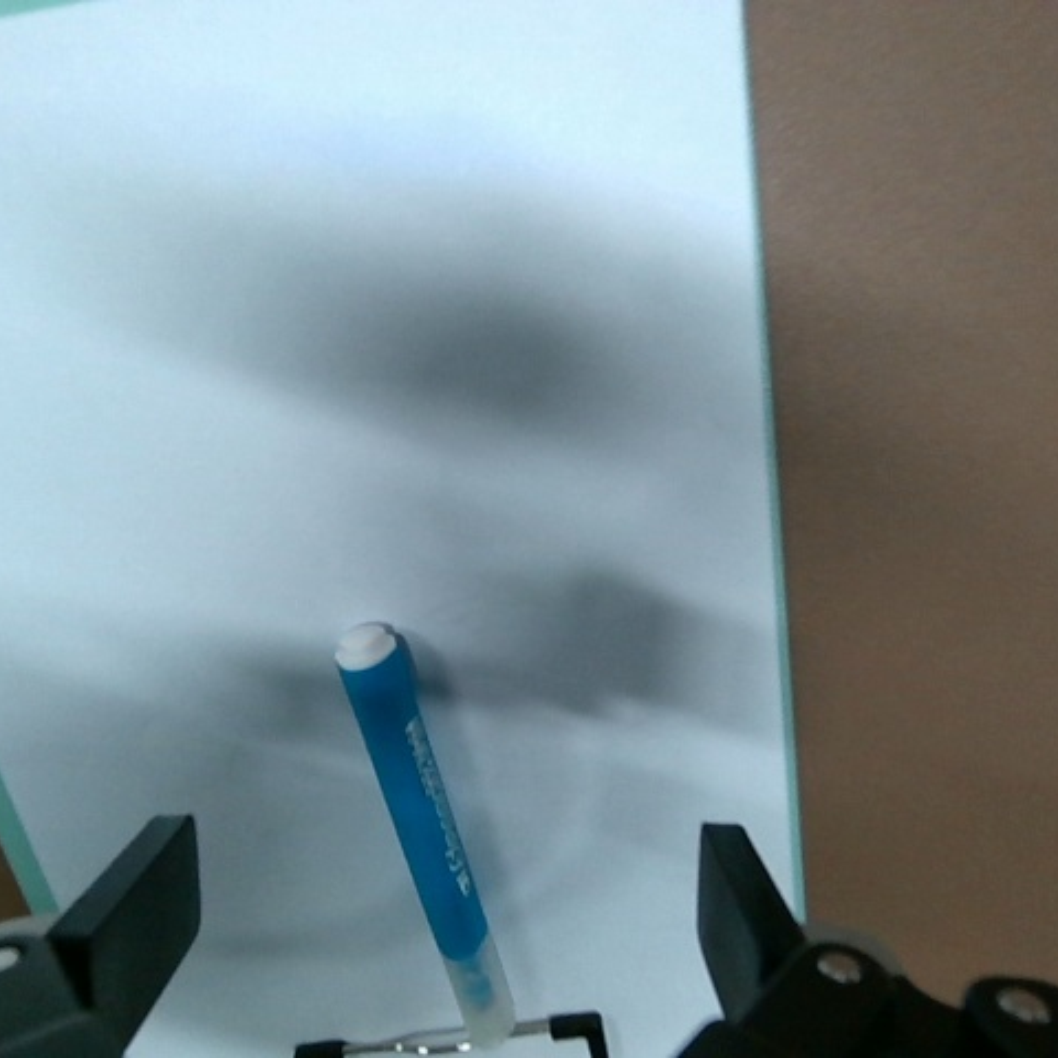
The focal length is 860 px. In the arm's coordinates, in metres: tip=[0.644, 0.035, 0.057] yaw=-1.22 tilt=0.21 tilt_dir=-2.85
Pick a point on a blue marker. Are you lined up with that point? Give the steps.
Blue marker: at (417, 803)
Spot straight below the gripper: (470, 692)
Error right in the picture ≈ -0.013 m
Error up in the picture ≈ -0.025 m
Picture right, in the arm's axes = (cos(yaw), sin(yaw)) = (cos(-1.22), sin(-1.22)) = (0.344, -0.939)
Picture up, in the arm's axes = (-sin(yaw), cos(yaw)) = (0.939, 0.344)
Move = error right × picture right + error up × picture up = -0.013 × (0.344, -0.939) + (-0.025) × (0.939, 0.344) = (-0.028, 0.004) m
New position = tip + move = (0.644, 0.035) + (-0.028, 0.004) = (0.616, 0.039) m
Length of the move = √((-0.028)² + 0.004²) = 0.028 m
Lined up (within 0.02 m)? 0.028 ≥ 0.02, so no
